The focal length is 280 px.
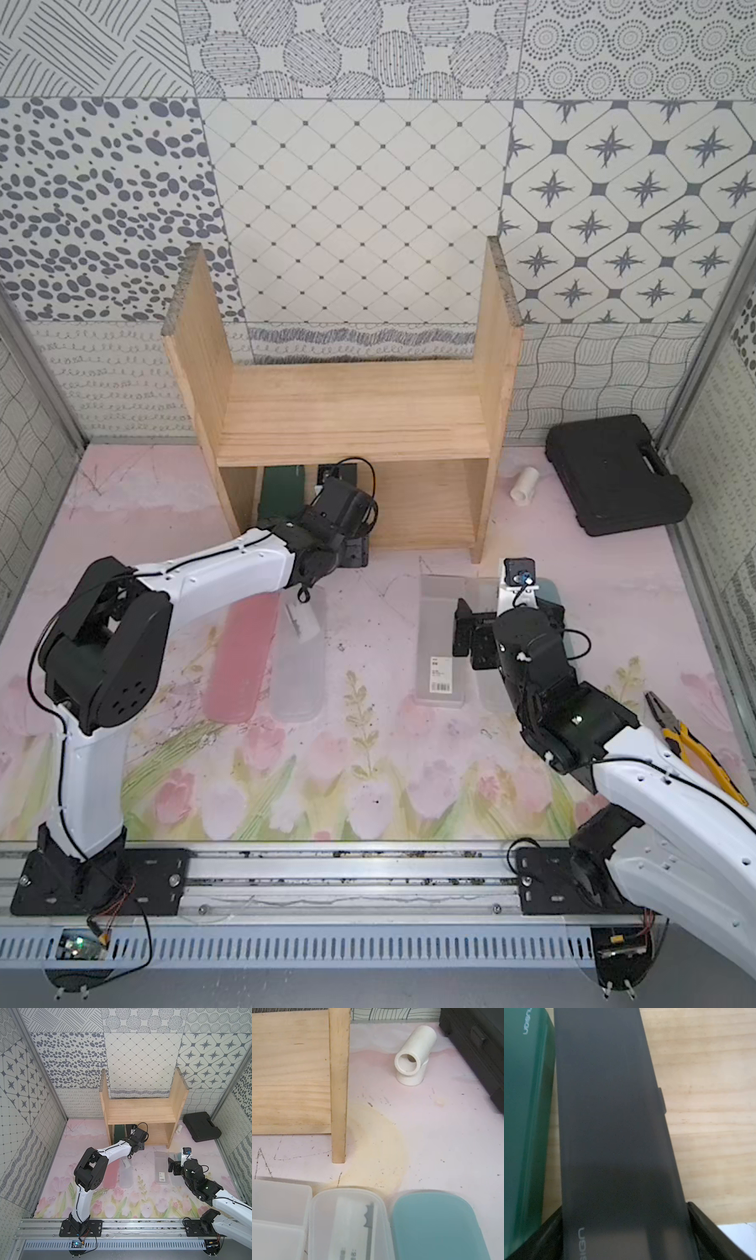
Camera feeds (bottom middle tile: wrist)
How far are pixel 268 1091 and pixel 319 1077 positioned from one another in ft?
0.191

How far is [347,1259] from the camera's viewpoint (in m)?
0.235

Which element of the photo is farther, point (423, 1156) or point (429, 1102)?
point (429, 1102)

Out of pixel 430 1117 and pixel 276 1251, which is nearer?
pixel 276 1251

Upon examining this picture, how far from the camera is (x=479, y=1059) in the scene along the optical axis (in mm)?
407

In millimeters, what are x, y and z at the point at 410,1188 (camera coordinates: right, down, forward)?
(31, 55, 309)

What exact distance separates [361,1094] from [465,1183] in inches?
6.54

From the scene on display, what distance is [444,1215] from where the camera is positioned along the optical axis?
277 millimetres

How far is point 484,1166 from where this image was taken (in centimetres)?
33.9

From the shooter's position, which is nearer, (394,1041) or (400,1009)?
(394,1041)

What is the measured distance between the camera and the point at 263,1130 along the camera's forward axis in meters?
0.258

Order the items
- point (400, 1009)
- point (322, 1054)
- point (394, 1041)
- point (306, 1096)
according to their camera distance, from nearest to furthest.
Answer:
point (306, 1096)
point (322, 1054)
point (394, 1041)
point (400, 1009)

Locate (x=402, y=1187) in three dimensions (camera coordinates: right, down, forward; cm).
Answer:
(2.3, 5.4, 30.8)

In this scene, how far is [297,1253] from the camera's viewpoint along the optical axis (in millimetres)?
225

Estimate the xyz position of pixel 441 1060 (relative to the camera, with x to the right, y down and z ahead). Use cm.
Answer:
(8.7, -10.2, 45.0)

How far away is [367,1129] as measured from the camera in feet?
1.153

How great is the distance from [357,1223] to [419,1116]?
16.9 centimetres

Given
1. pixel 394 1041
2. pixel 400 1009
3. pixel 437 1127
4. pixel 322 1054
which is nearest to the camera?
pixel 322 1054

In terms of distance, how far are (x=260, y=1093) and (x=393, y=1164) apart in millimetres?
166

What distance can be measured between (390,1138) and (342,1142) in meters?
0.079

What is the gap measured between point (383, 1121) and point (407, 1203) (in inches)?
4.64

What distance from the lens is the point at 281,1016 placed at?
371 mm

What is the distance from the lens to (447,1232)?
0.876 feet
